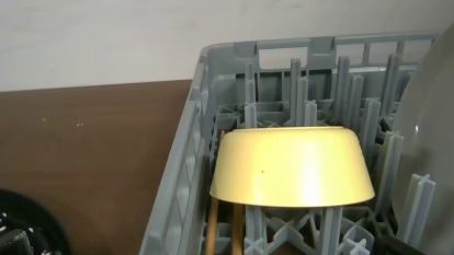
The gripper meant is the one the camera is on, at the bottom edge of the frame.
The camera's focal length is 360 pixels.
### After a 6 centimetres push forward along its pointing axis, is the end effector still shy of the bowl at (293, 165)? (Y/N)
Y

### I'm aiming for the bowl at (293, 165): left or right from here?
right

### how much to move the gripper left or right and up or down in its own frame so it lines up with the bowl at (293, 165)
5.8 centimetres right / 4.7 centimetres down

